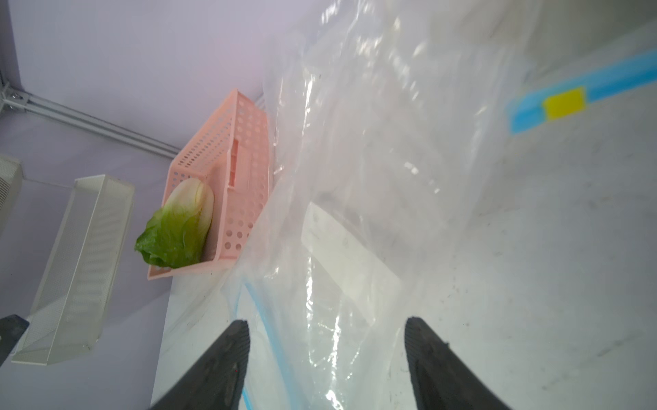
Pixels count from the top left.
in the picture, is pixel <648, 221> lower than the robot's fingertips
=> no
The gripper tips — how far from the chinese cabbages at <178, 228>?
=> ~447 millimetres
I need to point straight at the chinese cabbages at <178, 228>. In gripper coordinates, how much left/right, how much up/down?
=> 284 millimetres to the left and 154 millimetres down
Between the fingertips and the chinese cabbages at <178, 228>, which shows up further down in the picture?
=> the fingertips
